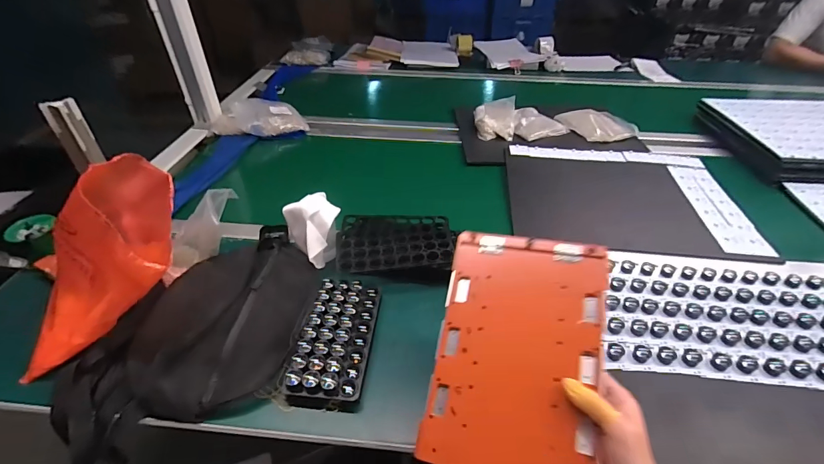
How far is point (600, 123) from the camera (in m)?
1.095
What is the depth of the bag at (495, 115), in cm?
109.3
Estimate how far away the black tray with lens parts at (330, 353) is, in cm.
57.0
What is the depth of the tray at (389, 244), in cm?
69.4
